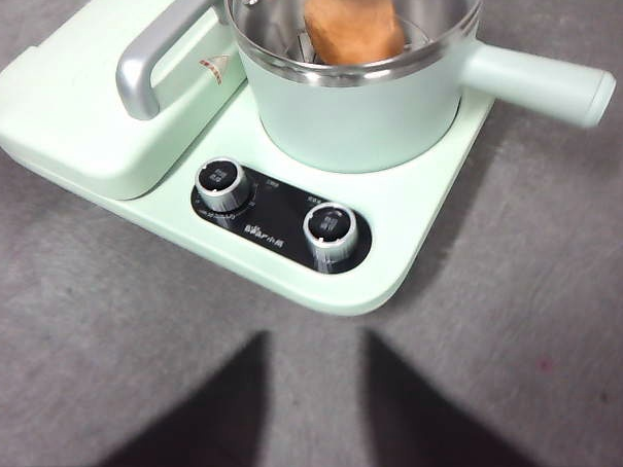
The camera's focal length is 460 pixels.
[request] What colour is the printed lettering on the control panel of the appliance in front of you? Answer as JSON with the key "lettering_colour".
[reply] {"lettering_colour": "white"}
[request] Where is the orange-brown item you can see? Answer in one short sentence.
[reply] The orange-brown item is in the pot.
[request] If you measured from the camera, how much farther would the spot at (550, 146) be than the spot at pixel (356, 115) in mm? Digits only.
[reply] 108
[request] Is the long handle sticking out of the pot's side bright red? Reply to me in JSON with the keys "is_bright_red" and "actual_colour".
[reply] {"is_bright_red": false, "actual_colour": "pale mint green"}
